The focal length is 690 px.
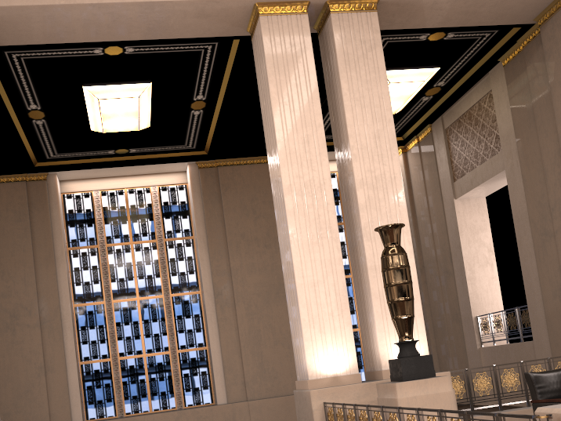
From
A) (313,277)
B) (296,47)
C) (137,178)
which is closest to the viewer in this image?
(313,277)

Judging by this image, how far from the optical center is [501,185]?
1462 cm

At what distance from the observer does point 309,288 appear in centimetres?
928

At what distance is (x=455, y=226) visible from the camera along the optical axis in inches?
603

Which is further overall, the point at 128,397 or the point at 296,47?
the point at 128,397

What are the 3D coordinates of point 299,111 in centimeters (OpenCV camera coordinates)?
(26, -134, 989)

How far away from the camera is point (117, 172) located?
1636cm

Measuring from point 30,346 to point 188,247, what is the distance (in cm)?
428

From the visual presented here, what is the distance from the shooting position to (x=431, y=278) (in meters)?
16.5

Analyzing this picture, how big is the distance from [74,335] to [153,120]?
16.6ft

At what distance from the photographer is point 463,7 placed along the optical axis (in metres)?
11.2

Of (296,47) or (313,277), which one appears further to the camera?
(296,47)

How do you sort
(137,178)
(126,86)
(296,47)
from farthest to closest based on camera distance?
(137,178) > (126,86) > (296,47)

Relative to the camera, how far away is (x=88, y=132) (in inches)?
558

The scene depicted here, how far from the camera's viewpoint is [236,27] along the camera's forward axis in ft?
35.1

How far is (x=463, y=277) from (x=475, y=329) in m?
1.16

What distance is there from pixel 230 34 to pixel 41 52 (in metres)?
2.89

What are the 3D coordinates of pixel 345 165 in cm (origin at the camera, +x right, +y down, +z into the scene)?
(93, -62, 1013)

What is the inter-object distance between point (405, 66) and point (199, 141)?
4803 mm

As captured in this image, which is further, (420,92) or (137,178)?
(137,178)

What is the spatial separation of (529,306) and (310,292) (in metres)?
5.39

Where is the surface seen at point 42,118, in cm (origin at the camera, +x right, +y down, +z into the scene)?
(-446, -170, 1319)

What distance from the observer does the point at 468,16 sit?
451 inches
